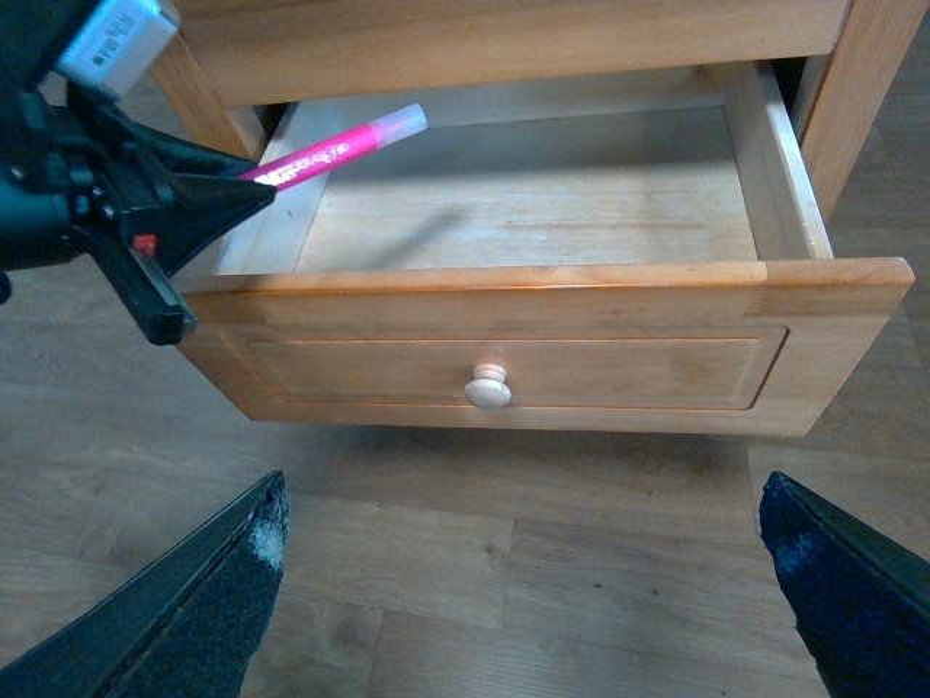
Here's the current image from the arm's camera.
Q: What advance is still needed to bring the fingertips level with the round knob at (487, 387)? Roughly is fine.
A: 174 millimetres.
Q: hand lined up w/ the round knob at (487, 387) to within 42 millimetres? (yes/no)
A: No.
